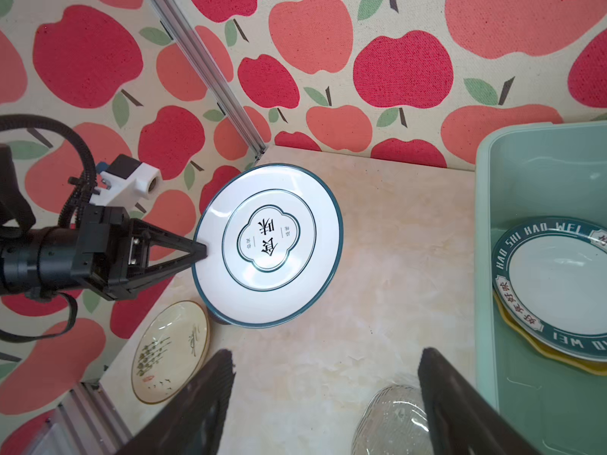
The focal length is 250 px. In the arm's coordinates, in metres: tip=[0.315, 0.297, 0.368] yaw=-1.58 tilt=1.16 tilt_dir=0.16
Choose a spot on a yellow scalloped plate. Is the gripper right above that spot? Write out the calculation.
Yellow scalloped plate: pixel (601, 367)
Where the gripper would land: (410, 410)
Error right in the image: about 0.228 m
Error up in the image: about 0.034 m
Image right, in the arm's axes = (cos(yaw), sin(yaw)) = (cos(-1.58), sin(-1.58)) = (-0.009, -1.000)
Image up, in the arm's axes = (-sin(yaw), cos(yaw)) = (1.000, -0.009)
Move = error right * image right + error up * image up = 0.228 * (-0.009, -1.000) + 0.034 * (1.000, -0.009) = (0.032, -0.228) m
Target = tip + move = (0.315, 0.297) + (0.032, -0.228) = (0.347, 0.069) m
Distance to move = sqrt(0.032^2 + (-0.228)^2) = 0.230 m
Lined up (within 0.02 m)? 0.230 >= 0.02, so no
